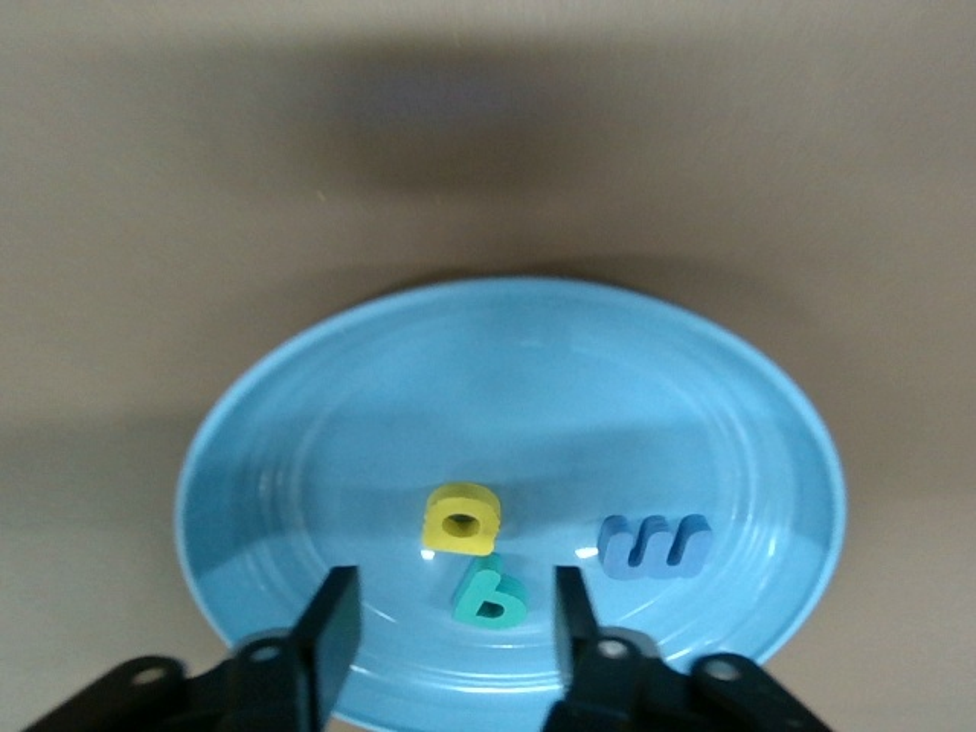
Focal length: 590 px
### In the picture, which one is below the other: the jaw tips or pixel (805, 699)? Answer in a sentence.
In the picture, pixel (805, 699) is below the jaw tips.

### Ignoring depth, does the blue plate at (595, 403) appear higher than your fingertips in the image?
Yes.

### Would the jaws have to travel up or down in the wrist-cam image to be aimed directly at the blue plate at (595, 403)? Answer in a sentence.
Go up to aim at the blue plate.

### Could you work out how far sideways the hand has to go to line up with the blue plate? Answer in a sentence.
I'd say 1.6 inches right.

